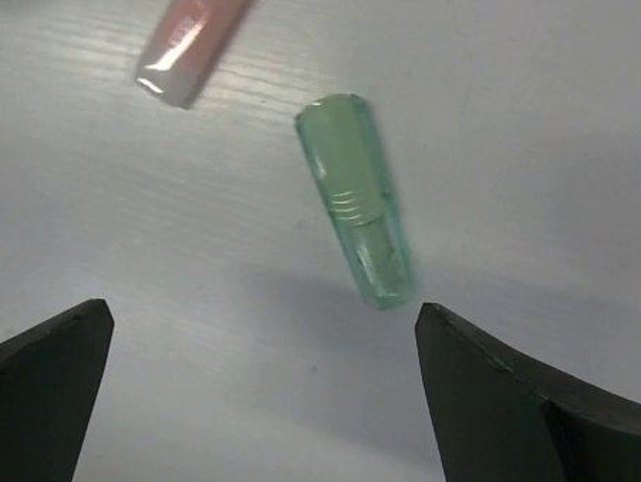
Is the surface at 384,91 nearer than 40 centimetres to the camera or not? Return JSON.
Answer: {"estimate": true}
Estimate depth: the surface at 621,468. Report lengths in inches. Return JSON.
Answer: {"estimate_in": 2.4}
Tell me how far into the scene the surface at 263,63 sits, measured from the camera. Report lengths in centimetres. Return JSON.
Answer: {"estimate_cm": 21.7}
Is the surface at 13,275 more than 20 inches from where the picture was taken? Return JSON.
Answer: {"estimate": false}
